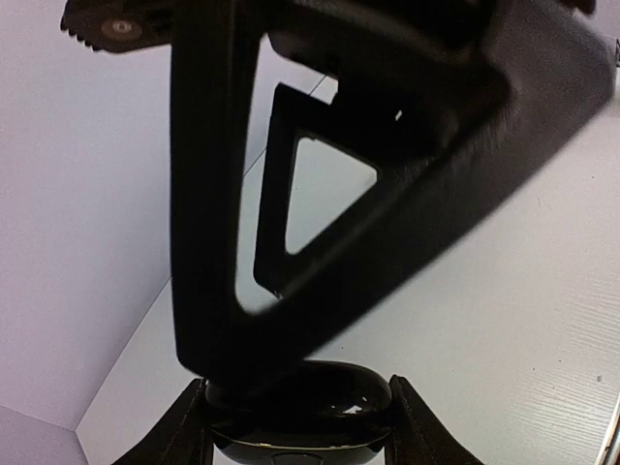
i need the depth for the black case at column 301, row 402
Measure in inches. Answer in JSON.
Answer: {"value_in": 2.8}
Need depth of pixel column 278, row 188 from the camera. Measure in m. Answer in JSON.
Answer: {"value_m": 0.119}
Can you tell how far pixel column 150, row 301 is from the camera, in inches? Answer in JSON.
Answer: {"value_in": 24.2}
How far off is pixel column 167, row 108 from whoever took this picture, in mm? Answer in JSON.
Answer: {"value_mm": 559}
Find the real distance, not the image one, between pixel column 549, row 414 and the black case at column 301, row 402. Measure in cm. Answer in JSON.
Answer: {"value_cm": 30.6}
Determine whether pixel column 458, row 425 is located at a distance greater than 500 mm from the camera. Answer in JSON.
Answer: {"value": false}
